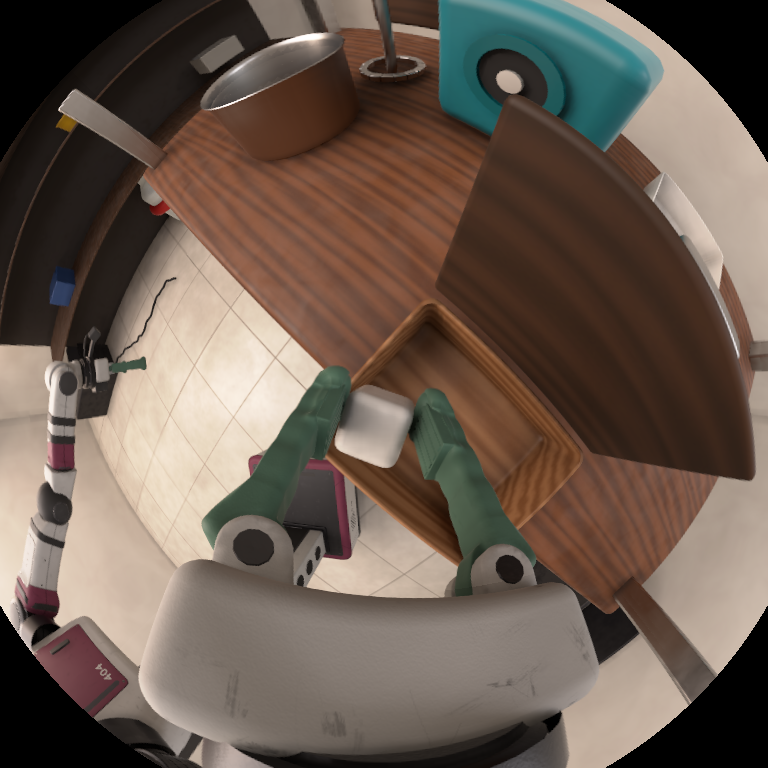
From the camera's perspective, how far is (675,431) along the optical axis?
0.231 ft

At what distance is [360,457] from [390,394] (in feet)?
0.118

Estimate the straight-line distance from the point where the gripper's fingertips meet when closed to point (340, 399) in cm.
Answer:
2.9

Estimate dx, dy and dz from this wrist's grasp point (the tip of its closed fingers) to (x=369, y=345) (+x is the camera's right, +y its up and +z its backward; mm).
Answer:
(-13, 48, -128)

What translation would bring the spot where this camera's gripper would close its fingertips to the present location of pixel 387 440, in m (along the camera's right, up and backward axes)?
(0.003, -0.016, 0.015)

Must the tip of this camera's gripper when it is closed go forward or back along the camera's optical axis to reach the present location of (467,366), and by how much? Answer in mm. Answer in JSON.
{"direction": "forward", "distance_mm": 113}

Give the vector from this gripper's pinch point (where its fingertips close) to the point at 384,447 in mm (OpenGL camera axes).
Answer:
(2, -19, 14)

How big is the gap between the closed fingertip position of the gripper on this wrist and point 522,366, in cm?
10.2

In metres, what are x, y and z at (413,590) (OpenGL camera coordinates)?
(0.151, -1.059, -1.080)

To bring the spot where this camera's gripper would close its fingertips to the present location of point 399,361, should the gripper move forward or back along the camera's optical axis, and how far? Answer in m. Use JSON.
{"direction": "forward", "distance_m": 0.121}

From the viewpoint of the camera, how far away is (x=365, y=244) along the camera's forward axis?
259 millimetres

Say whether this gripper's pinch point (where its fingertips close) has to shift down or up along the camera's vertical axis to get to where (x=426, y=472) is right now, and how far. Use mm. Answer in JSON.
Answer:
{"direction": "down", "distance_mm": 28}

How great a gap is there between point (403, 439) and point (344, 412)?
0.100ft

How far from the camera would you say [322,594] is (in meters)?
0.034

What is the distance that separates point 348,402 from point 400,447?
3.2 centimetres

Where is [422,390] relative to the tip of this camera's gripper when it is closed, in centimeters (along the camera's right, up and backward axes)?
(3.9, 0.4, -12.0)

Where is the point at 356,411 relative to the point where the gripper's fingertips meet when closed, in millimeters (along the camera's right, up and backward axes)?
(-11, -3, 14)

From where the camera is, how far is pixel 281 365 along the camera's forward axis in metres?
1.103

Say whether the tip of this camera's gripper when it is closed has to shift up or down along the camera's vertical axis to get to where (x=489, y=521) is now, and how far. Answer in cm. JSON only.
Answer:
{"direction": "down", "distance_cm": 3.3}

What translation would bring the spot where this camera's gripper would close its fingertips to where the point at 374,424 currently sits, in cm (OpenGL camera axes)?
(-0.3, -0.8, 1.5)
